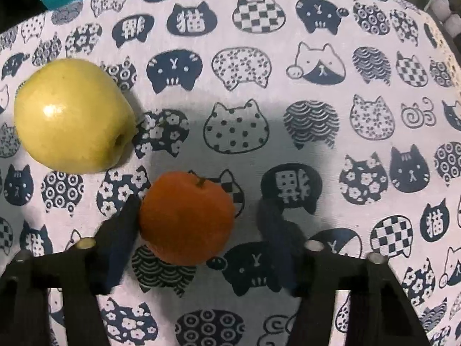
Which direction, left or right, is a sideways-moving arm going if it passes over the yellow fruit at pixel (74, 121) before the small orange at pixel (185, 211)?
right
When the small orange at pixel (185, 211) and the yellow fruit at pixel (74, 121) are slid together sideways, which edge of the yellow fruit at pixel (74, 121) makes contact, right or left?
right
